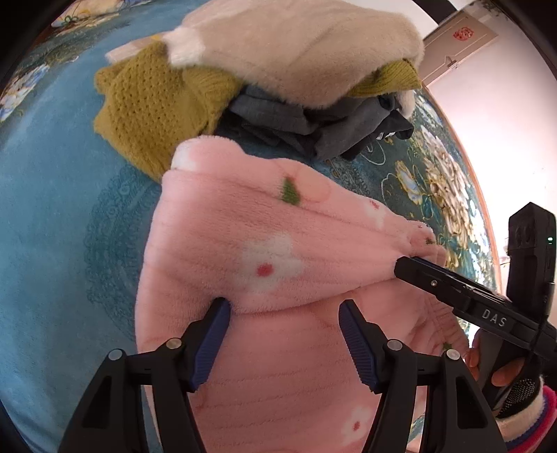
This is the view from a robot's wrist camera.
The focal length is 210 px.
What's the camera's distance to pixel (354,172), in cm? 25.4 cm
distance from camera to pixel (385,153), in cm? 30.8 cm
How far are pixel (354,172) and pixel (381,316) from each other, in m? 0.183 m
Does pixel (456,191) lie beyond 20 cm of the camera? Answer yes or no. yes
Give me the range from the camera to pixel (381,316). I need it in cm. 15.2 cm
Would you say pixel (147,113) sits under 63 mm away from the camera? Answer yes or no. no
